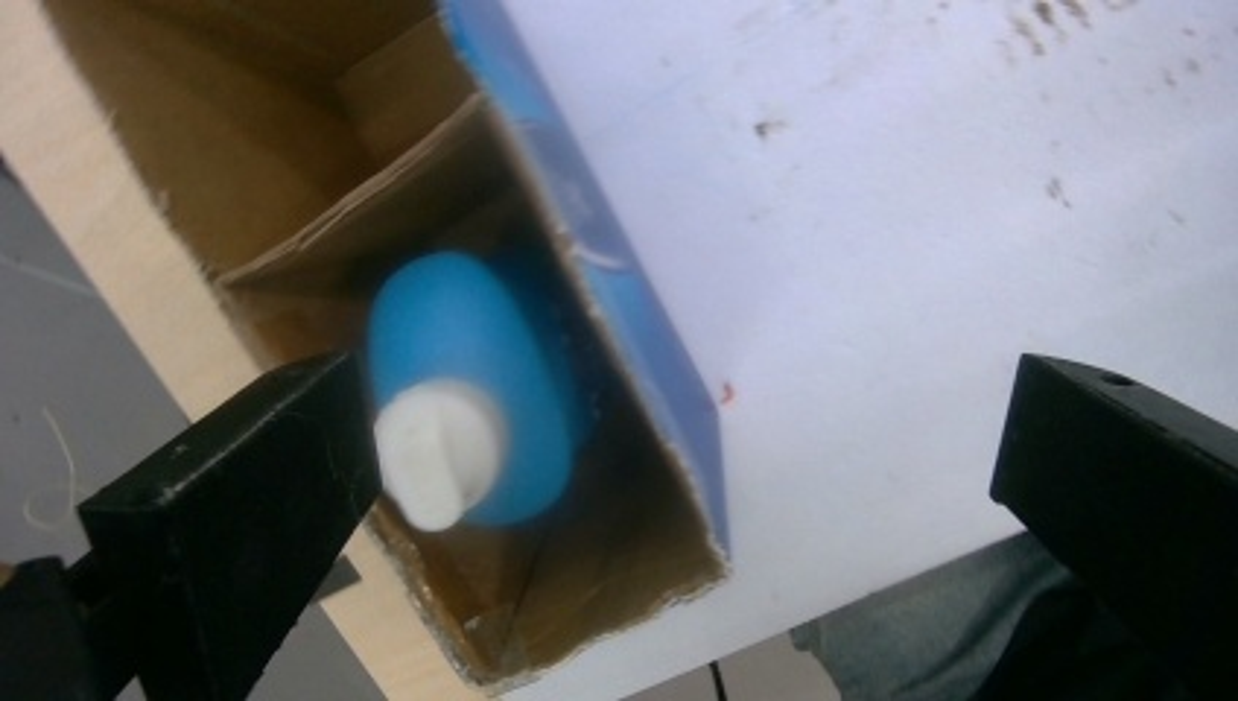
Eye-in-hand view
Estimate the camera-relative 3D coordinates of the blue bottle. Units: cm. Axes: x forward, y right, z up.
(15.5, -3.3, -1.8)

